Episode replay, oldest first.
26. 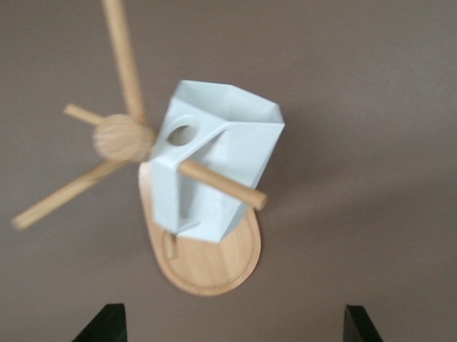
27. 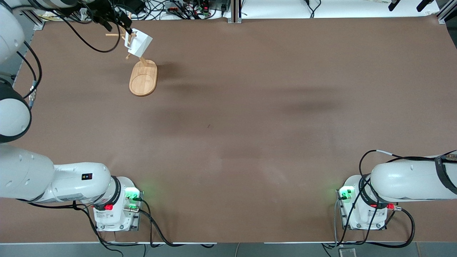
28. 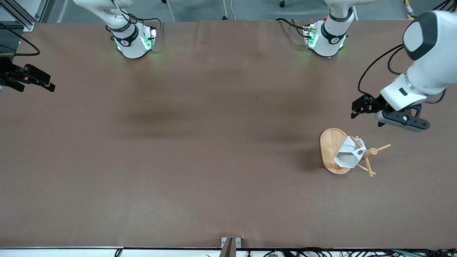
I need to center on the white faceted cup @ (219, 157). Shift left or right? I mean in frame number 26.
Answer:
left
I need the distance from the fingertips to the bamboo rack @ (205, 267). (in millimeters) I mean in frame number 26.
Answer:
about 326 millimeters
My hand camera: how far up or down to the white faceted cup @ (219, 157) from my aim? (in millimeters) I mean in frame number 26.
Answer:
75 millimeters up
